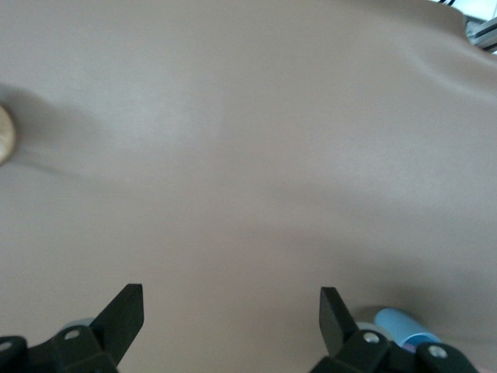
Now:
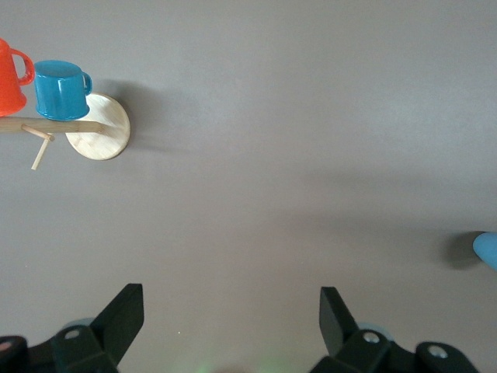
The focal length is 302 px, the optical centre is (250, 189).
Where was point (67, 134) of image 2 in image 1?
out of view
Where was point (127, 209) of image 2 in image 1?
out of view
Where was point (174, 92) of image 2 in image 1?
[71, 107]
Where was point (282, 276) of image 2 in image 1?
[170, 327]
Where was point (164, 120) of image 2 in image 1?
[56, 136]
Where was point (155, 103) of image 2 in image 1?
[48, 117]
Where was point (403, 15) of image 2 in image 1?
[326, 70]
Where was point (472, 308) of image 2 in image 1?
out of view
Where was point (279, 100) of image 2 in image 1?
[187, 136]
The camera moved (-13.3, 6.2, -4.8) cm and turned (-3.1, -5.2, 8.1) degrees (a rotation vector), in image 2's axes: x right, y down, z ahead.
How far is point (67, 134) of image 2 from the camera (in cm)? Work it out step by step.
Match in image 1: out of view, so can't triangulate
Estimated depth: about 59.6 cm
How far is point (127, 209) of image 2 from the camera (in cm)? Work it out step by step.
Match in image 1: out of view, so can't triangulate
Estimated depth: about 63.7 cm
